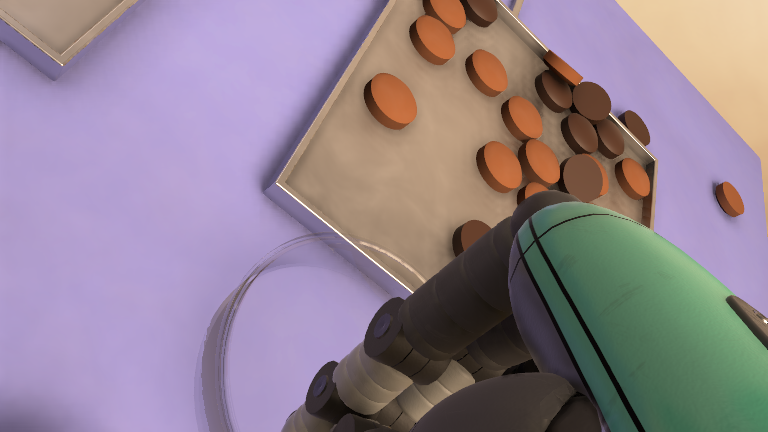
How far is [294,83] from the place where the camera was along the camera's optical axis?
0.678m

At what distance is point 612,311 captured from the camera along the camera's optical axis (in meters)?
0.102

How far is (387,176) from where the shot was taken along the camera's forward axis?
0.695 meters

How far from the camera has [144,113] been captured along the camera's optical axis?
55.9 centimetres

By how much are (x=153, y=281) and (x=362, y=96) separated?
12.16 inches

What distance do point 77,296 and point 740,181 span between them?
118.3 centimetres

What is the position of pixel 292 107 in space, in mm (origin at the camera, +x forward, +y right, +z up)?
(663, -85, 101)

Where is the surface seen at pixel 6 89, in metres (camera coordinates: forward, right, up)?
(0.497, -0.263, 0.088)

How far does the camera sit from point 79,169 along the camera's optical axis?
19.90 inches

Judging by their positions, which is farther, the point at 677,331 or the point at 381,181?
the point at 381,181

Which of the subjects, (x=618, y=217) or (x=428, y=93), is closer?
(x=618, y=217)

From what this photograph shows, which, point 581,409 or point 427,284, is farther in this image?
point 427,284

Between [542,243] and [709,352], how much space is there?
1.53 inches

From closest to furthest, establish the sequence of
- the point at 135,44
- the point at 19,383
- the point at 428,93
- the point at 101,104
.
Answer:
the point at 19,383 < the point at 101,104 < the point at 135,44 < the point at 428,93

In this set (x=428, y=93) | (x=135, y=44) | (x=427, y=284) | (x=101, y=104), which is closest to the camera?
(x=427, y=284)

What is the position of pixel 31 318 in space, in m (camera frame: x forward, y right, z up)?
(0.444, -0.220, -0.064)

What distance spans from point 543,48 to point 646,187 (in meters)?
0.240

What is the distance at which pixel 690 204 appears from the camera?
3.657ft

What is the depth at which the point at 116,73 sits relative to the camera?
0.559 m

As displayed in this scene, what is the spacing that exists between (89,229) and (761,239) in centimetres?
113.4

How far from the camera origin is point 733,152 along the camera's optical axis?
52.27 inches

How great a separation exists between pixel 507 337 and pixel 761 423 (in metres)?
0.091

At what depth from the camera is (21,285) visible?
1.472 feet
